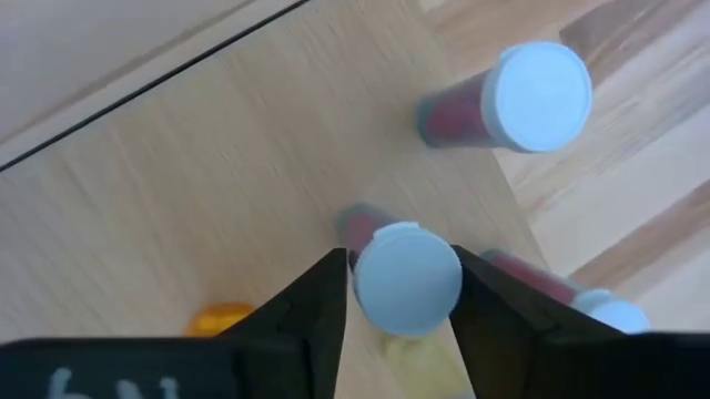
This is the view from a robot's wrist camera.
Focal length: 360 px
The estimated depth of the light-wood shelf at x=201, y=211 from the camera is 13.6 centimeters.
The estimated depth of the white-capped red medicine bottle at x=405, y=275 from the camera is 8.2 centimeters.
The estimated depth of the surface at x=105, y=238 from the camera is 13.1 centimeters.
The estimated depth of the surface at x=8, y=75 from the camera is 15.7 centimeters.
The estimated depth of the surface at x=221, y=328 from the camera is 14.0 centimeters.
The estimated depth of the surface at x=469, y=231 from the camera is 15.9 centimeters.
